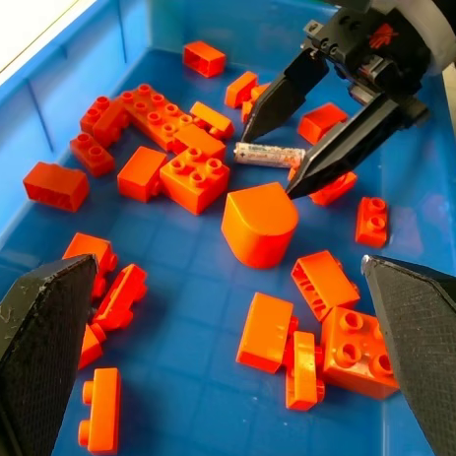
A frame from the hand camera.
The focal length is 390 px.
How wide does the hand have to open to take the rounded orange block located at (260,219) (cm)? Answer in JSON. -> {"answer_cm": 4.1}
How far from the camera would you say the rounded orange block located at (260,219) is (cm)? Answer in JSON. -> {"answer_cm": 19.2}
